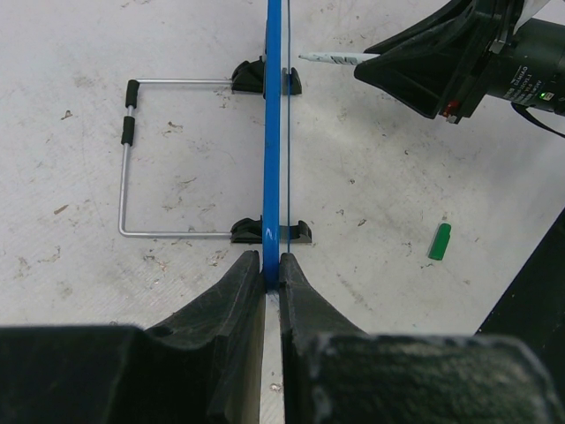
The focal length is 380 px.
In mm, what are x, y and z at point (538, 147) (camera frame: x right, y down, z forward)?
(315, -80, 466)

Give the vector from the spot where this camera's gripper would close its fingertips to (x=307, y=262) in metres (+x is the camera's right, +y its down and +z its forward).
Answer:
(0.029, 0.029, 0.210)

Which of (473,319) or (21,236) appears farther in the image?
(473,319)

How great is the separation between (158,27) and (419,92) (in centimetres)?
27.7

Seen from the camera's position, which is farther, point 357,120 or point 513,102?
point 357,120

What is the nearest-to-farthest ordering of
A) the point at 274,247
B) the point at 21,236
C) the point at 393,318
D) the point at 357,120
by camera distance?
the point at 274,247 < the point at 21,236 < the point at 393,318 < the point at 357,120

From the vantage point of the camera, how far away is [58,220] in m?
0.324

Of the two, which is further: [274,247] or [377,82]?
[377,82]

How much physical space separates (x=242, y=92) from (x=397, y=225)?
0.209 m

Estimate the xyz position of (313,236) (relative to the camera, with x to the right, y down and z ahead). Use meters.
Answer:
(0.030, 0.023, 0.369)

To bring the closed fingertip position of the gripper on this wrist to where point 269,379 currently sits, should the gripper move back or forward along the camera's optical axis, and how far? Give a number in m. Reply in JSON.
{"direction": "back", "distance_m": 0.101}

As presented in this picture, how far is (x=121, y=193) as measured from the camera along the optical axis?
0.341 metres

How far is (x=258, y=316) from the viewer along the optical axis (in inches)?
4.30

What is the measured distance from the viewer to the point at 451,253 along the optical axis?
1.296ft

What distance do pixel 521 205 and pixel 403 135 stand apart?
0.159m

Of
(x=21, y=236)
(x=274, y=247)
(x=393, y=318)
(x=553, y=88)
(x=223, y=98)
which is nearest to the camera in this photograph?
(x=274, y=247)

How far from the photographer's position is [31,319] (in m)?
0.297

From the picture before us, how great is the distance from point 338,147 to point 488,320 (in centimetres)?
23.3

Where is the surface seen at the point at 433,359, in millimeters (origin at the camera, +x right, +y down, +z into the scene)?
(13, 13, 32)

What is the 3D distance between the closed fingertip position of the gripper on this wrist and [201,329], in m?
0.076

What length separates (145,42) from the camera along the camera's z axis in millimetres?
395

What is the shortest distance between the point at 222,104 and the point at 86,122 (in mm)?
130

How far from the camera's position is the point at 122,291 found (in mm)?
318

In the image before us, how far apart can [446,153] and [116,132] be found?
0.351m

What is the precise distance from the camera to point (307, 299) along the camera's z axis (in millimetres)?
94

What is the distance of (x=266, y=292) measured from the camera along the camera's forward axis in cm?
13.3

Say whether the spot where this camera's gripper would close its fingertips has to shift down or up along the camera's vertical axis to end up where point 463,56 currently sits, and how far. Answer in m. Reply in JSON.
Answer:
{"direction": "up", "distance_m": 0.128}
